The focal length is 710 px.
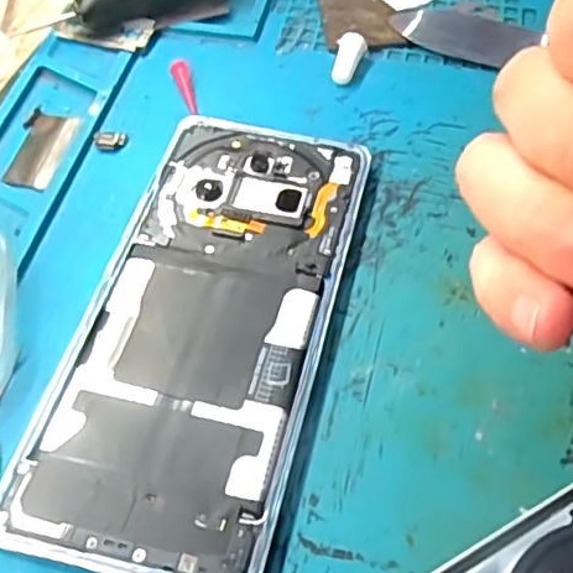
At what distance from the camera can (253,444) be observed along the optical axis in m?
0.20

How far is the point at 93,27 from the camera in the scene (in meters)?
0.30

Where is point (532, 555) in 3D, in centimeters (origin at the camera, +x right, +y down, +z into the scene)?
(6.3, 6.8, 18.1)

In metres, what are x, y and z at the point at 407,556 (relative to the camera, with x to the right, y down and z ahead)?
(0.032, 0.070, 0.185)

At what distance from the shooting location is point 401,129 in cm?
27.7

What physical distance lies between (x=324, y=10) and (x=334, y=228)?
130mm

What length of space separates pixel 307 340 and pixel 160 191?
8.0cm

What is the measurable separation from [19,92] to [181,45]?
0.07m

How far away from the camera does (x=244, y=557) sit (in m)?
0.18

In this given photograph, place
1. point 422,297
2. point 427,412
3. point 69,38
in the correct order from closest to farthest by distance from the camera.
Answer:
1. point 427,412
2. point 422,297
3. point 69,38

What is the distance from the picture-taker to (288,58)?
0.30 meters

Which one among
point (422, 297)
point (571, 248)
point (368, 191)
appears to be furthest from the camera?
point (368, 191)

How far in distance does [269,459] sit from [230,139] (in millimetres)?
126

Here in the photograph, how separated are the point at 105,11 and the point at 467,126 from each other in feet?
0.52

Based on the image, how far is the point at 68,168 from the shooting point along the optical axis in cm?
26.6

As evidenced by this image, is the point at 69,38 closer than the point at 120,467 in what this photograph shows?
No

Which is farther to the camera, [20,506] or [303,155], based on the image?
[303,155]

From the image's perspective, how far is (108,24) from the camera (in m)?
0.30

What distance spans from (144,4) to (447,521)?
0.792 feet

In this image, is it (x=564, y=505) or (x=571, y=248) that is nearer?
(x=571, y=248)

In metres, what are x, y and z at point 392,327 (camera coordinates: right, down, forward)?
(0.034, 0.013, 0.225)

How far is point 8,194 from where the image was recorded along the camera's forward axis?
0.26m

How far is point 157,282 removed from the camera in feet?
0.74
